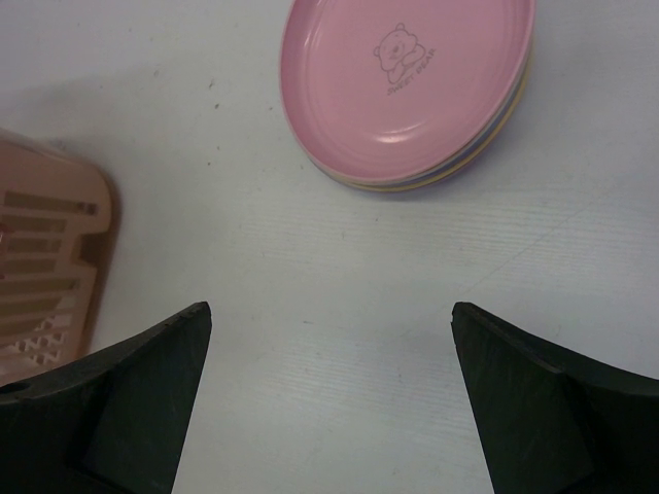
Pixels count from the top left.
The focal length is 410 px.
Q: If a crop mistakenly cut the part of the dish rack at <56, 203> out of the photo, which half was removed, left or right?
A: left
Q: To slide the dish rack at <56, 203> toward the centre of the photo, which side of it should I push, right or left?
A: left
